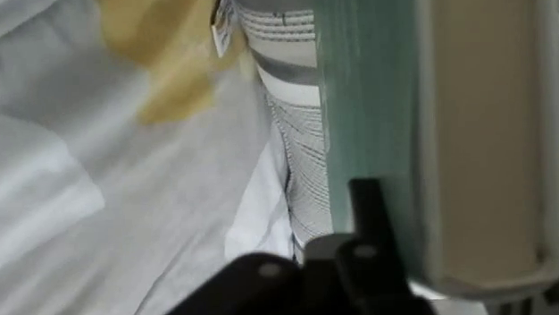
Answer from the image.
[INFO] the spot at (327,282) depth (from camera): 0.124 metres.
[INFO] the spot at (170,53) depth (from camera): 0.355 metres.
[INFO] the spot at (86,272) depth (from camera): 0.368 metres.
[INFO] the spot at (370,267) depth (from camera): 0.121 metres.
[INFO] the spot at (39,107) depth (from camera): 0.279 metres.
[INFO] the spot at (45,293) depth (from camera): 0.338 metres.
